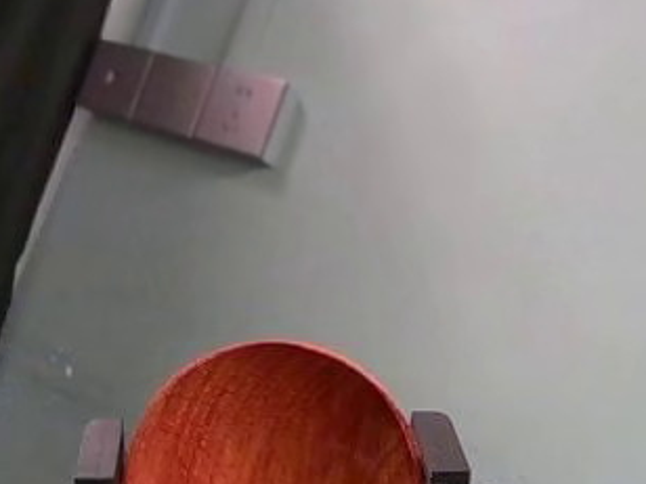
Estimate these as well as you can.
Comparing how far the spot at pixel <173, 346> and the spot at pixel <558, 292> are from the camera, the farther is the spot at pixel <173, 346>.
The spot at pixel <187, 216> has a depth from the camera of 90.9 cm.
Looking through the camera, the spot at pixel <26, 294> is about 96.8 cm away.
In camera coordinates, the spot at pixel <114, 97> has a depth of 92.4 cm.
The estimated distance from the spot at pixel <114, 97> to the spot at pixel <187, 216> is 16.6 cm.
